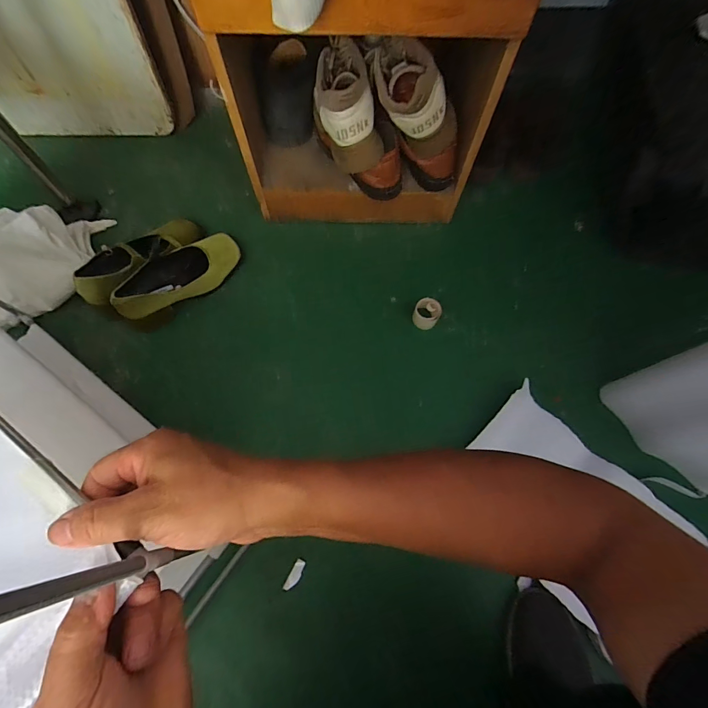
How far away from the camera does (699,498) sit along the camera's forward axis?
57.3 cm

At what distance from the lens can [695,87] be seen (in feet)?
1.740

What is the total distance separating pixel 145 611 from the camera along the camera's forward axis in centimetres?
22.2

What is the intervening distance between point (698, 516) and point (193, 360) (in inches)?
35.09

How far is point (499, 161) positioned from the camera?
792 millimetres

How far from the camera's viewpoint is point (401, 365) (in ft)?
2.286

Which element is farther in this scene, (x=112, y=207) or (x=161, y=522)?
(x=112, y=207)

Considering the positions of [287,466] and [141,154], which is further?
[141,154]

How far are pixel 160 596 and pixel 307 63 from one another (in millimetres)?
793

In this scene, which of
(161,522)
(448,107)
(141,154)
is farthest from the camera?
(141,154)

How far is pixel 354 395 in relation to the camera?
27.60 inches

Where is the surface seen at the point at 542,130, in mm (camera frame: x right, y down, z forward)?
(365, -434, 700)

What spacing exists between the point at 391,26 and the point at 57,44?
716mm

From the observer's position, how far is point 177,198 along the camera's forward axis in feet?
2.463

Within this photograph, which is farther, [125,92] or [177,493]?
[125,92]

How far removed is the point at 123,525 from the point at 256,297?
0.529m

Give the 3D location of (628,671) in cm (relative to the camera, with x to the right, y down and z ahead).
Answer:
(14.9, 17.2, 19.6)

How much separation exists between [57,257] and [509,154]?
34.56 inches

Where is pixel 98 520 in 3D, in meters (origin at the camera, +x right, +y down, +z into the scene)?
(-0.146, 0.095, 0.206)

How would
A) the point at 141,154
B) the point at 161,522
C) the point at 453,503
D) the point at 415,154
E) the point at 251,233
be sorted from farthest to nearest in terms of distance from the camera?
the point at 141,154, the point at 251,233, the point at 415,154, the point at 453,503, the point at 161,522

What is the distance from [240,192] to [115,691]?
776 mm

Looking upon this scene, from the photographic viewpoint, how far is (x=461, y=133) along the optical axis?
59.0cm

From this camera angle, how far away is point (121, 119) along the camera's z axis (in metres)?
0.813
